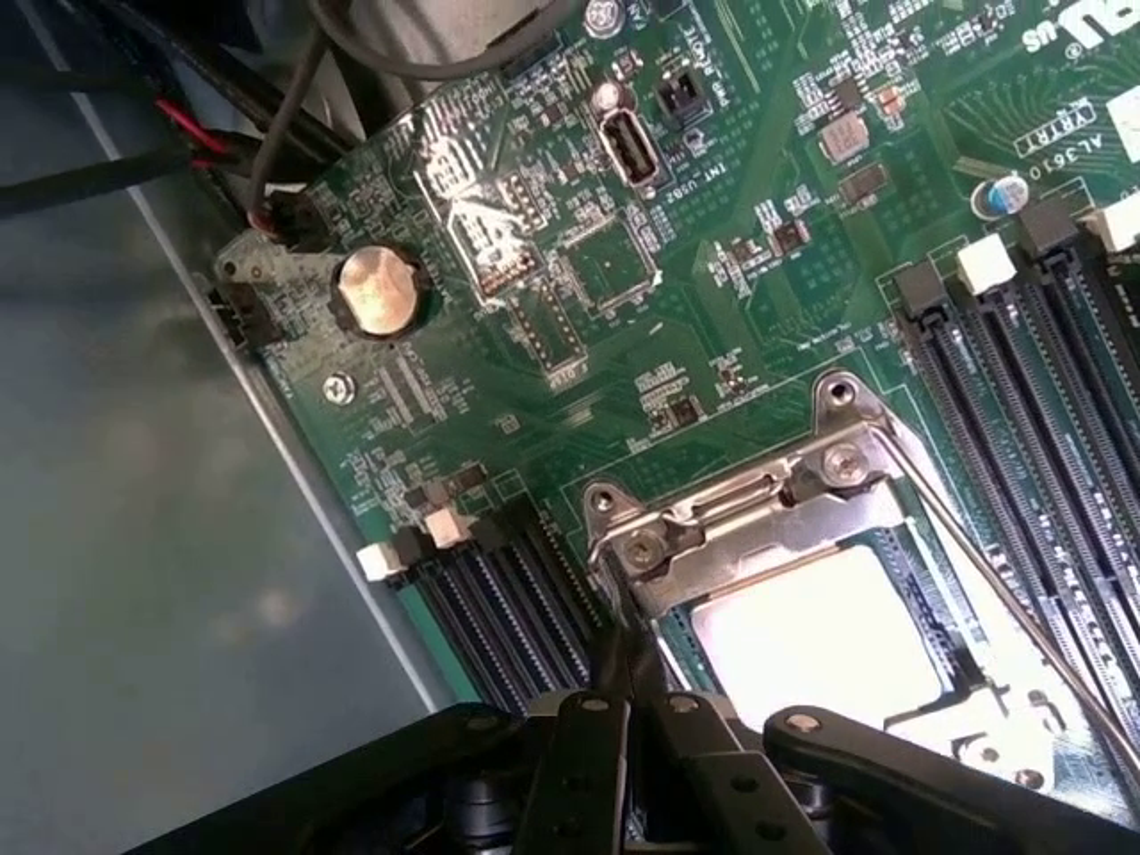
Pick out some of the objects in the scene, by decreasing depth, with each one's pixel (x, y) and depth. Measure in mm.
black cable: [255, 97], 165 mm
green motherboard: [642, 244], 147 mm
black cable: [316, 45], 133 mm
black cable: [29, 196], 118 mm

